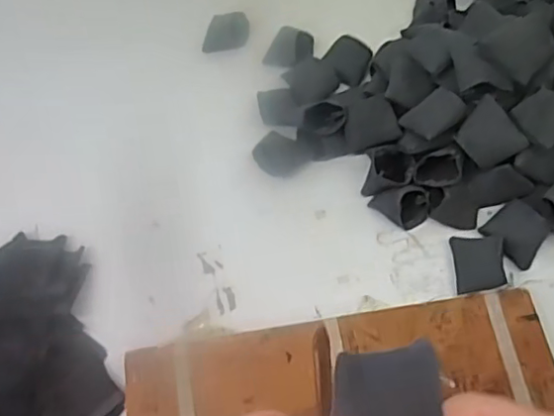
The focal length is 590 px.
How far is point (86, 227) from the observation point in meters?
0.45

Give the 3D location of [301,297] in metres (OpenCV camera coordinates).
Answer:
(0.017, 0.063, 0.415)

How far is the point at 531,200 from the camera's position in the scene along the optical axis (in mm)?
420

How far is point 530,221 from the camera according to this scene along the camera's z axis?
1.339 ft

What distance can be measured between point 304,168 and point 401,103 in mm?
88

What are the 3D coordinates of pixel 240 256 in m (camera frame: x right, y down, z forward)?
(-0.027, 0.036, 0.437)

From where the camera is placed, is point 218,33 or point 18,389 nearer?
point 18,389

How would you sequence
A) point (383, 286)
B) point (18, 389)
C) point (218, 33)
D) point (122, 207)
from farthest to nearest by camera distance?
point (218, 33), point (122, 207), point (383, 286), point (18, 389)

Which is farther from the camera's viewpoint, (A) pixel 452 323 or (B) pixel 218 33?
(B) pixel 218 33

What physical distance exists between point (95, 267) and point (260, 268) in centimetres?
12.0

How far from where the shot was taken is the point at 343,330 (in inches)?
15.19

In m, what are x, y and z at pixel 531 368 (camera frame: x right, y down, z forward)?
(0.160, 0.101, 0.367)

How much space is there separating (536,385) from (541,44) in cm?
22.7

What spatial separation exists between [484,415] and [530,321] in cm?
23.4

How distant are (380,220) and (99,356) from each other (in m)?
0.22

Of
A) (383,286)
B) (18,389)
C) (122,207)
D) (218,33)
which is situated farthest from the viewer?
(218,33)

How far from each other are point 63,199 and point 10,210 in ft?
0.14

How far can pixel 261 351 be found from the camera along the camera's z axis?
0.38 m

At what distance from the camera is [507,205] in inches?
16.52

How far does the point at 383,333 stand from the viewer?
15.09 inches

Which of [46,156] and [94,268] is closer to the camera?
[94,268]

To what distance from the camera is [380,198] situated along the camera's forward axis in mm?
444

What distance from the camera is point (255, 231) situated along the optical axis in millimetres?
447
